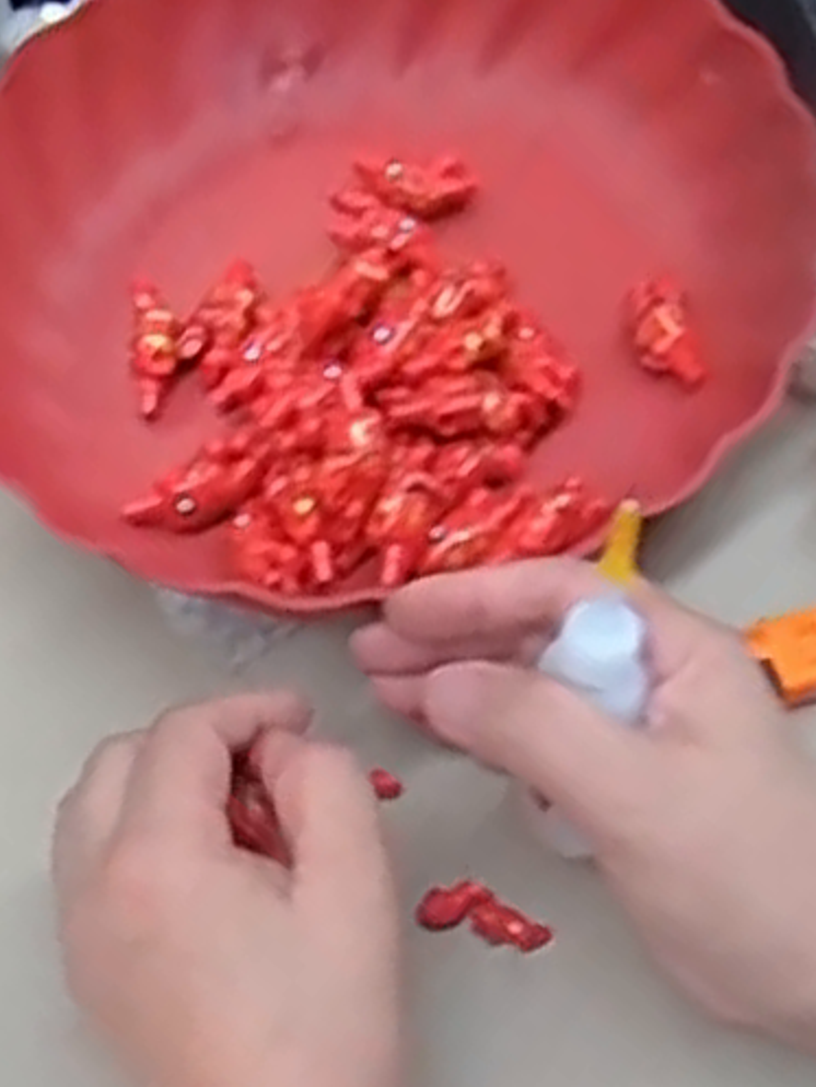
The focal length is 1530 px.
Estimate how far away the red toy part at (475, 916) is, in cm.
37.5
